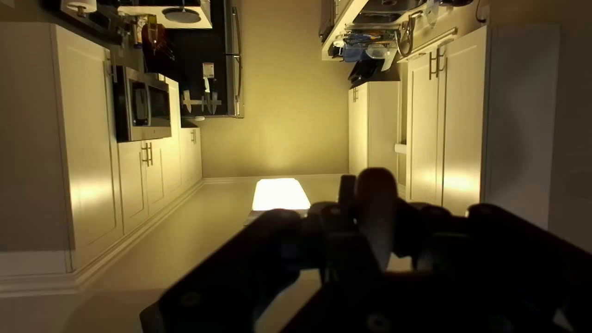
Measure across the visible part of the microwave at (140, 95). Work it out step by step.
Real size ≈ 39.7 cm
Opposite edges: (139, 72), (144, 139)
Size in pixels = √((144 - 139)² + (139 - 72)²) = 67 px
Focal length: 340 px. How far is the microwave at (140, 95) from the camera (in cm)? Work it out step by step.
Depth = focal length × real size / size in pixels = 340 × 39.7 / 67 = 201.5 cm
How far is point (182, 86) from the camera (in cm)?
326.0
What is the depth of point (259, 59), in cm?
384.7
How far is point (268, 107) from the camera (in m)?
3.959
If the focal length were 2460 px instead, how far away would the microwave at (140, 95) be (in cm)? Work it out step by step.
Depth = focal length × real size / size in pixels = 2460 × 39.7 / 67 = 1457.6 cm
